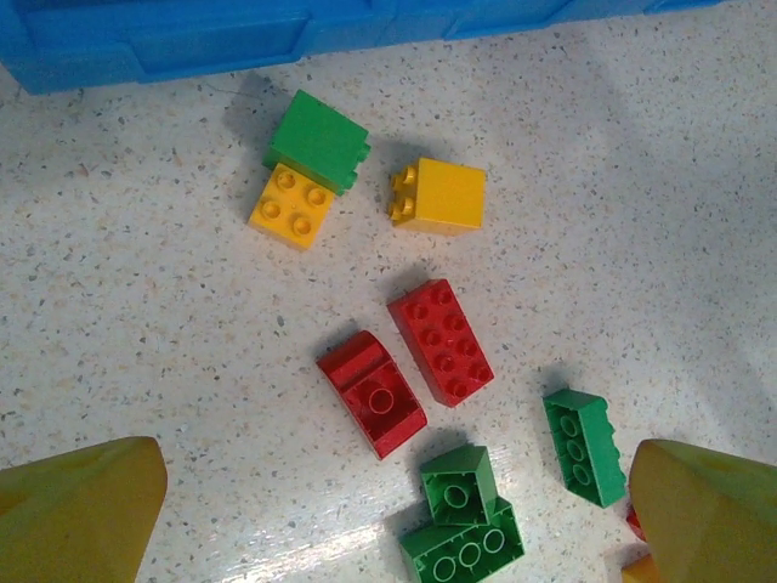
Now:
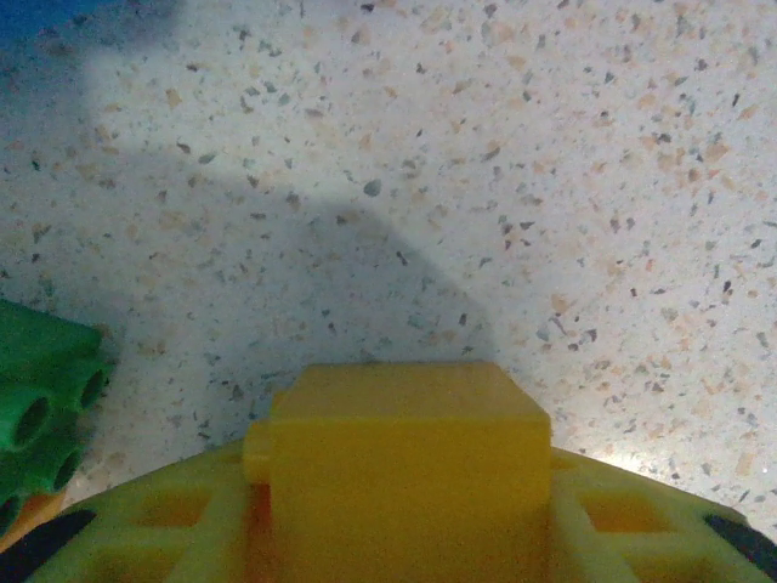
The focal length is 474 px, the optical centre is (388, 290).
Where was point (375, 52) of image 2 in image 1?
[440, 75]
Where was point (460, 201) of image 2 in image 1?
[463, 126]
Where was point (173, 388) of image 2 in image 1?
[368, 170]
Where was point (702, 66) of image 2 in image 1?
[532, 100]
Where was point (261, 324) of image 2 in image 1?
[399, 154]
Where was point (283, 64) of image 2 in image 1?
[413, 72]
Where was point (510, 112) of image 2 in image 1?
[478, 101]
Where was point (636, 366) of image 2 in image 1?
[513, 191]
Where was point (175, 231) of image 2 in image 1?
[375, 117]
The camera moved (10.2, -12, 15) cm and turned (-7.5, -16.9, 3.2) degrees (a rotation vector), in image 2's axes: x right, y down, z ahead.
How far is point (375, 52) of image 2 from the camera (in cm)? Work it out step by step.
In image 1: (440, 75)
Lens distortion: small
Corrected for the turn = (440, 75) rotated by (7.5, 16.9, -3.2) degrees = (585, -34)
Parallax in x = 585 - 375 = 210 px
Pixels from centre = 585 - 388 = 197 px
Depth = (focal length * move right - pixels from centre * move ahead) / parallax = (474 * 10.2 - 197 * 15) / 210 = (4834.8 - 2955) / 210 = 1879.8 / 210 = 9.0 cm
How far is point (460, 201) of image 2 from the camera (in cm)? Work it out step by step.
In image 1: (463, 126)
Lens distortion: small
Corrected for the turn = (463, 126) rotated by (7.5, 16.9, -3.2) degrees = (615, 23)
Parallax in y = 23 - 201 = -178 px
Pixels from centre = 23 - 290 = -267 px
Depth = (focal length * move down - pixels from centre * move ahead) / parallax = (474 * (-12) - (-267) * 15) / (-178) = (-5688 - (-4005)) / (-178) = -1683 / (-178) = 9.5 cm
